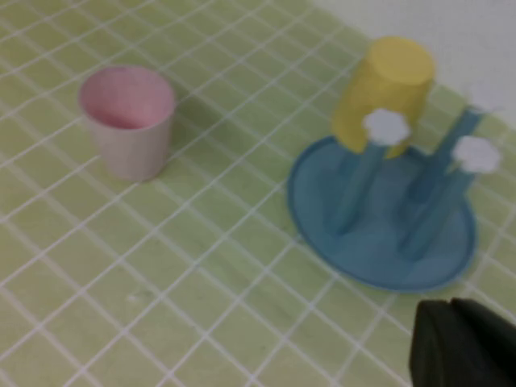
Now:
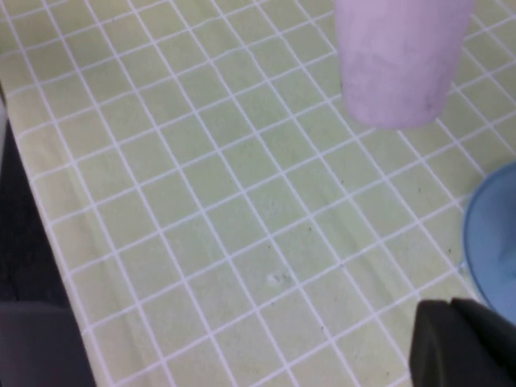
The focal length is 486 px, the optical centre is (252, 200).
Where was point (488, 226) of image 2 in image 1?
[307, 199]
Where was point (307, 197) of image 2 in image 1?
[148, 214]
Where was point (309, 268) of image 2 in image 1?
[166, 277]
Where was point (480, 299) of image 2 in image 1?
[318, 259]
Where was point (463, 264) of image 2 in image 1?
[297, 235]
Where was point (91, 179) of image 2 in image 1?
out of view
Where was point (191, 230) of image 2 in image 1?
[34, 275]
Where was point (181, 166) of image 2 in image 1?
[7, 216]
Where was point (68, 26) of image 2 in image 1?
out of view
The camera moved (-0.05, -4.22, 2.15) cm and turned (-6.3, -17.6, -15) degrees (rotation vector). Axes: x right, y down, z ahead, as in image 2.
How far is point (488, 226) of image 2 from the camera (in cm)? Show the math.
In image 1: (307, 199)
Lens distortion: small
With the camera's turn undone = (307, 199) rotated by (6.3, 17.6, 15) degrees = (473, 180)
Disparity in y = 180 - 226 = -46 px
Pixels from centre = 180 - 200 = -20 px
Depth = (focal length * move down - pixels from centre * move ahead) / disparity = (486 * (-4.22) - (-20) * 2.15) / (-46) = (-2050.92 - (-43)) / (-46) = -2007.92 / (-46) = 43.7 cm
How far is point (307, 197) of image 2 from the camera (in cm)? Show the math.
In image 1: (148, 214)
Lens distortion: small
With the camera's turn undone = (148, 214) rotated by (6.3, 17.6, 15) degrees = (304, 153)
Disparity in y = 153 - 197 = -44 px
Pixels from centre = 153 - 200 = -47 px
Depth = (focal length * move down - pixels from centre * move ahead) / disparity = (486 * (-4.22) - (-47) * 2.15) / (-44) = (-2050.92 - (-101.05)) / (-44) = -1949.87 / (-44) = 44.3 cm
